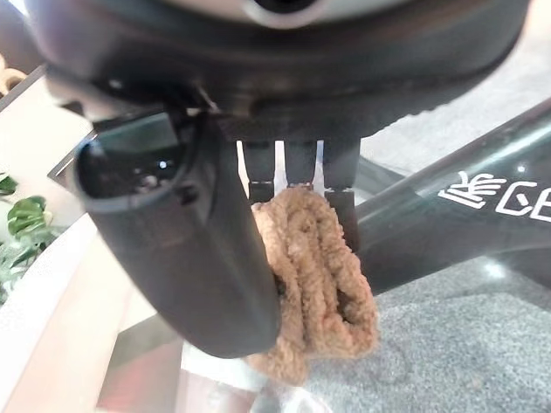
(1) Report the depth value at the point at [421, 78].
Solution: 5.1 cm
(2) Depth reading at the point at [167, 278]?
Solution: 6.0 cm
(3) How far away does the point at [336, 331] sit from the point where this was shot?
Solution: 8.7 cm
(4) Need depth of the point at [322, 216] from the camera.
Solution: 10.2 cm
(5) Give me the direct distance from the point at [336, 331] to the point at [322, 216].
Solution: 4.1 cm
